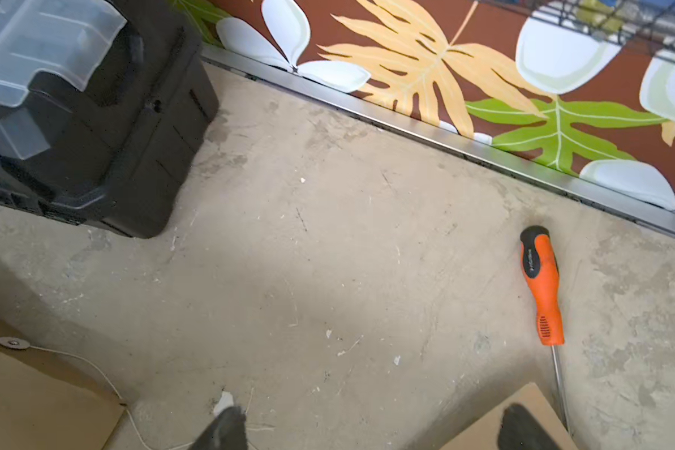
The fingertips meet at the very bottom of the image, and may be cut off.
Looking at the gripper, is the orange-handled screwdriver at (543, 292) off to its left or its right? Right.
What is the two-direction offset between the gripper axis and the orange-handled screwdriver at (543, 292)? Right 16.6 centimetres, down 14.5 centimetres.
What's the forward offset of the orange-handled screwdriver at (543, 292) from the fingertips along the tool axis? 23.7 centimetres.
